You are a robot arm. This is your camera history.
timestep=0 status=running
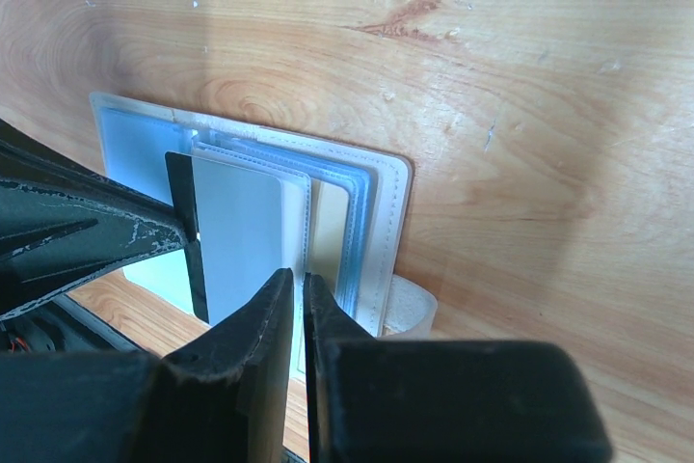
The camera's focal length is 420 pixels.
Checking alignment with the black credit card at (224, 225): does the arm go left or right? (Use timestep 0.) Left
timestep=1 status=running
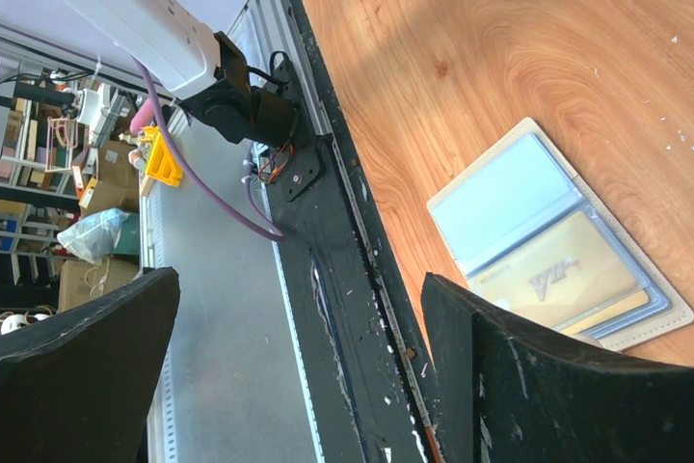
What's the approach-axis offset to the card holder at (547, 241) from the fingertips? 0.085m
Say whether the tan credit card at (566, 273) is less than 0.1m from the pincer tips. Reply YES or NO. NO
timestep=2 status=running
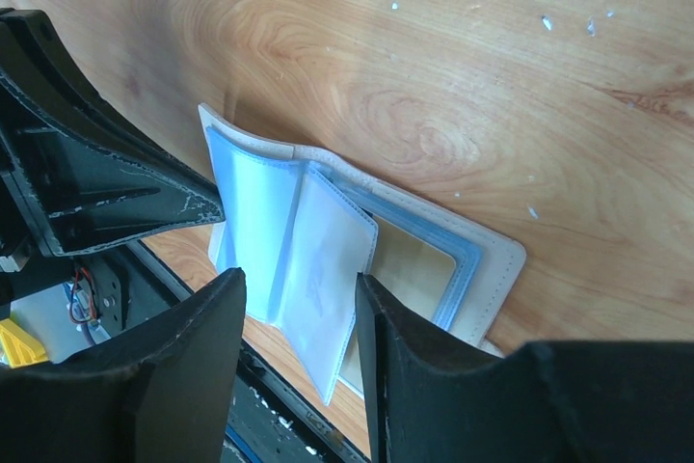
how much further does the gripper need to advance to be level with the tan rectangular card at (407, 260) 0.014m
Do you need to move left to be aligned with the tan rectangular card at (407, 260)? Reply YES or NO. NO
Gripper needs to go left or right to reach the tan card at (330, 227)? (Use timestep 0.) Right
